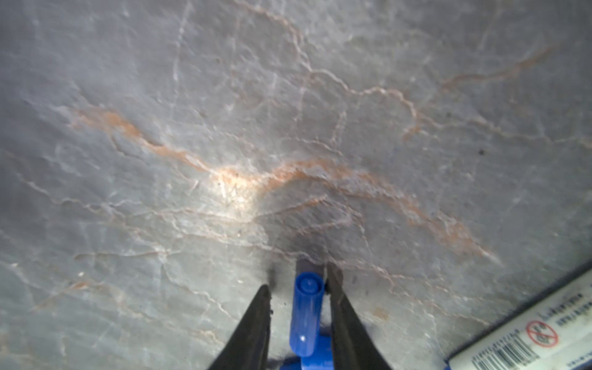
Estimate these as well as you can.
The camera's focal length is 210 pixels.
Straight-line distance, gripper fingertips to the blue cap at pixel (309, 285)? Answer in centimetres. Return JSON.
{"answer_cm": 1.1}
